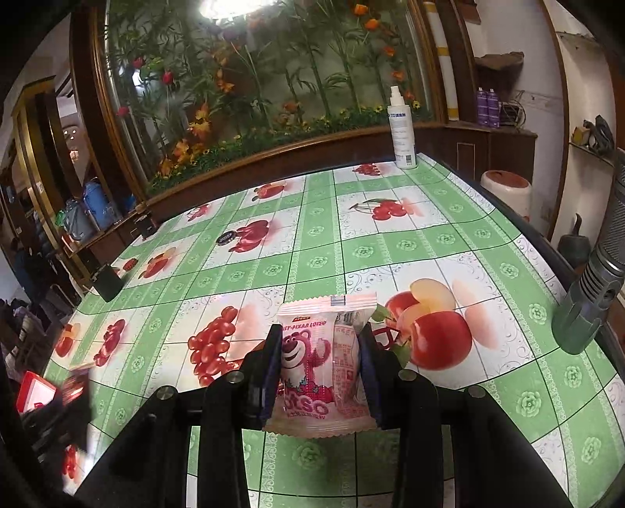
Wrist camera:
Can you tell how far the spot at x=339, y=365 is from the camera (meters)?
Approx. 0.091 m
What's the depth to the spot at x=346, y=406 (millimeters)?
Approx. 83 mm
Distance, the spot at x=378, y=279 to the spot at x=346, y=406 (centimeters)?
Approx. 15.2 cm
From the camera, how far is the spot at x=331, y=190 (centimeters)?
Approx. 41.4 cm
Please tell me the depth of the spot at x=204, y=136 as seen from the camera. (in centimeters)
Approx. 102.5 cm
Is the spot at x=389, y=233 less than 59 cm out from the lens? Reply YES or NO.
YES
